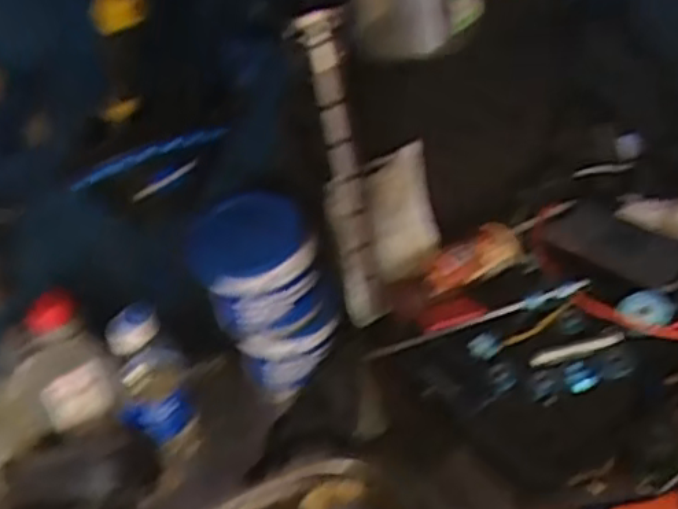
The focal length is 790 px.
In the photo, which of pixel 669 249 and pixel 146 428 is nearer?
pixel 146 428

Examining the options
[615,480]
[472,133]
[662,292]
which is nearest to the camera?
[615,480]

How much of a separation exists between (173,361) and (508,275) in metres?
0.348

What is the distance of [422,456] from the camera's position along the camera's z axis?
0.688 metres

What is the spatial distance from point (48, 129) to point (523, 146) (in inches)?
19.44

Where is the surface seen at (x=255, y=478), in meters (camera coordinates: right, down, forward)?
(-0.076, 0.205, 0.715)

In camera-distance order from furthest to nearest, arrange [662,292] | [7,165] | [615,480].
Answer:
[662,292] > [615,480] > [7,165]

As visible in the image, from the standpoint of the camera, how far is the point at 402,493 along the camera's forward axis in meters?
0.673

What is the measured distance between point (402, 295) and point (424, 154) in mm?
157

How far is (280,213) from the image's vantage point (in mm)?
716

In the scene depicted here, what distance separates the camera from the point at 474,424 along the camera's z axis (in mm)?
690

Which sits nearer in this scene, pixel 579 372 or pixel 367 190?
pixel 579 372

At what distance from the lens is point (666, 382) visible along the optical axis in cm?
73.5

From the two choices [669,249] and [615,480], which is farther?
[669,249]

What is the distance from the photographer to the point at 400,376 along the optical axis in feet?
2.366

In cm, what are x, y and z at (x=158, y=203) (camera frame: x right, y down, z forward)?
(-15.7, -4.4, 68.8)

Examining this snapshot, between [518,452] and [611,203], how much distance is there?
32.6 centimetres

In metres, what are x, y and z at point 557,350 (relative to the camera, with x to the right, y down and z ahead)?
(0.198, 0.087, 0.711)

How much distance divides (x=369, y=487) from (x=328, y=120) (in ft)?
1.039

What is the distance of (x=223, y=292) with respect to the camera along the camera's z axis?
671 mm

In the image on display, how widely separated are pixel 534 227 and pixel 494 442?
288 mm

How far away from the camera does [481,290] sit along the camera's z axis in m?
0.797

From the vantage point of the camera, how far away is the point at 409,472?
68.3 centimetres
